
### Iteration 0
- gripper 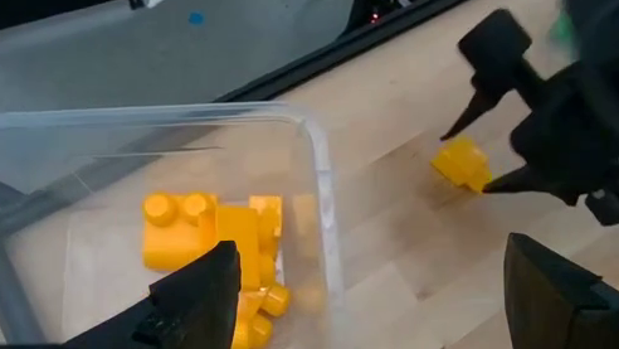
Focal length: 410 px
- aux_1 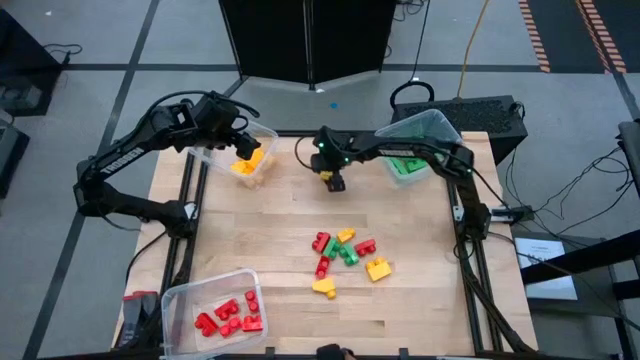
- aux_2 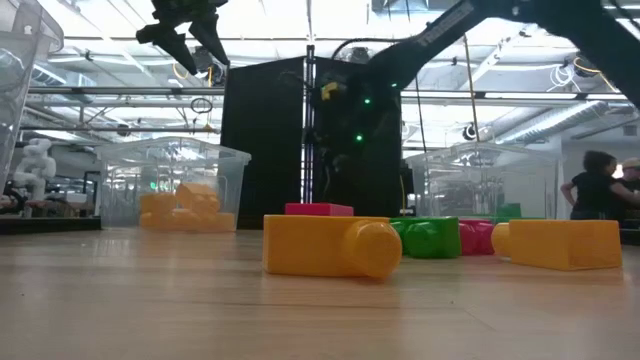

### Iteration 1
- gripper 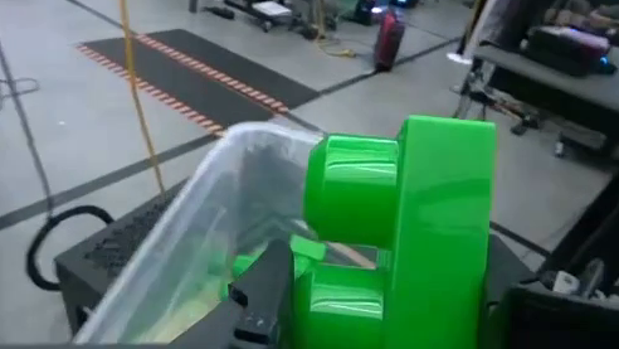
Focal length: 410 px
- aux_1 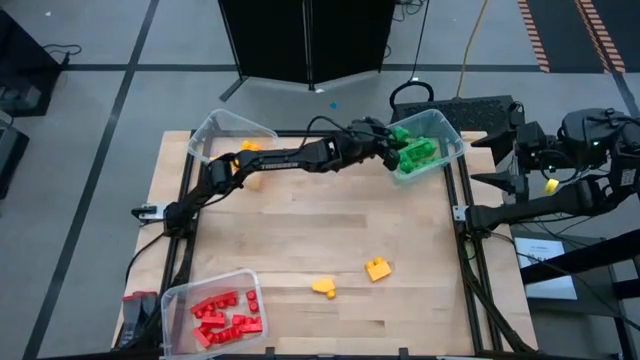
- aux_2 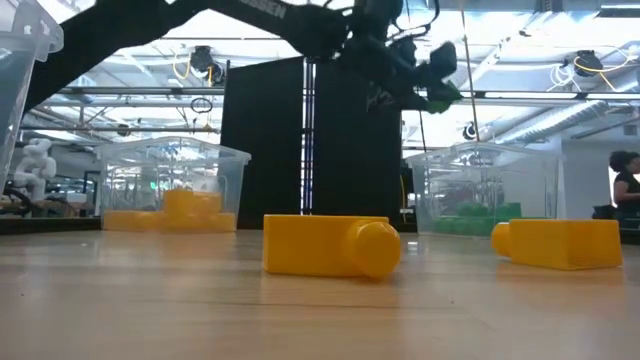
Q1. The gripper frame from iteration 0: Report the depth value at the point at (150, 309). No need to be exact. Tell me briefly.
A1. Somewhere near 7 cm.

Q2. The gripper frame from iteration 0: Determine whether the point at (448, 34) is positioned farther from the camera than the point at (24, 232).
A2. Yes.

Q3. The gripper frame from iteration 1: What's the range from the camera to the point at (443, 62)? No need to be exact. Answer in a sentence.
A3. It's 406 cm away.

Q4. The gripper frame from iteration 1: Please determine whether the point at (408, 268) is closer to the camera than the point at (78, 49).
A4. Yes.

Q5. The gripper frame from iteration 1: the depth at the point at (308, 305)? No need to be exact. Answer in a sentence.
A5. The depth is 9 cm.

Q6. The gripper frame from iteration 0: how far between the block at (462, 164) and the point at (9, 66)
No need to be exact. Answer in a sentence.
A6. I get 151 cm.

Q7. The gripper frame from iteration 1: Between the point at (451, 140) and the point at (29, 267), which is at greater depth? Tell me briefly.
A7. The point at (29, 267), I'd say.

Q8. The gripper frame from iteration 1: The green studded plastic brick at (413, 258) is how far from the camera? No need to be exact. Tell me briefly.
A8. Close to 9 cm.

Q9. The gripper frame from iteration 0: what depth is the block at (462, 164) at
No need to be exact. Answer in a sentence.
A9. It's 41 cm away.

